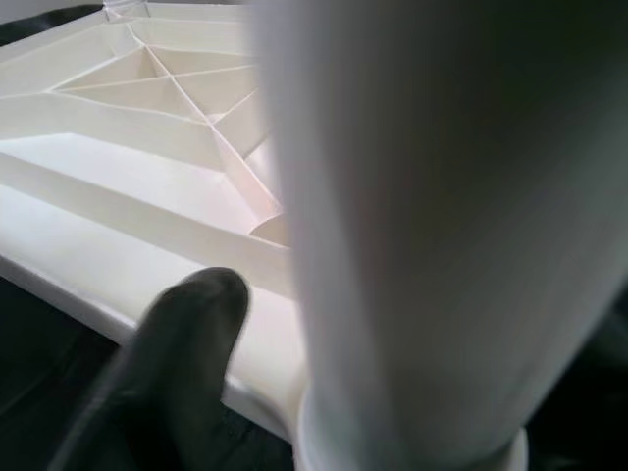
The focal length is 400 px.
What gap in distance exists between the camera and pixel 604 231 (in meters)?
0.07

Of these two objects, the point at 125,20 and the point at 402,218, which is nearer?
the point at 402,218

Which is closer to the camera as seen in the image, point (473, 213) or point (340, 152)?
point (473, 213)

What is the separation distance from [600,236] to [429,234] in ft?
0.10

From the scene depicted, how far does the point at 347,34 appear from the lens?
8.1 cm

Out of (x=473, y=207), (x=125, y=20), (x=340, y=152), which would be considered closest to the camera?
(x=473, y=207)

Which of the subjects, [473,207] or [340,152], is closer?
[473,207]

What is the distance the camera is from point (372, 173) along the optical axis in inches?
3.05

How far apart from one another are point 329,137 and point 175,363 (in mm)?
51

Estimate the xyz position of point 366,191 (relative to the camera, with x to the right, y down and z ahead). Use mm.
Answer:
(10, -7, 78)

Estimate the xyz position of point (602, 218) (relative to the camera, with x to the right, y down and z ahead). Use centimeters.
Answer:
(4.6, -0.2, 6.3)

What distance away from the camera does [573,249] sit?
0.214 ft

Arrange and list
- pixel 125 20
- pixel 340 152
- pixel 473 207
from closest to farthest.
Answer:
pixel 473 207 < pixel 340 152 < pixel 125 20

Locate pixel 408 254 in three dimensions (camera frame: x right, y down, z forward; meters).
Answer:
(0.016, 0.004, 0.067)

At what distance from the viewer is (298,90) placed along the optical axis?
0.09m

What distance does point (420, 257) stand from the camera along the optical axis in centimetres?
6.9

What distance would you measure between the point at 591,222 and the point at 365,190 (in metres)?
0.04

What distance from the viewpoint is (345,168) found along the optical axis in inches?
3.26

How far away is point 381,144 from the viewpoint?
7.6 centimetres

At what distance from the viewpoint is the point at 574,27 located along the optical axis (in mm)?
50

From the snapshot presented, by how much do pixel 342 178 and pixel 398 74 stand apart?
2.2 centimetres
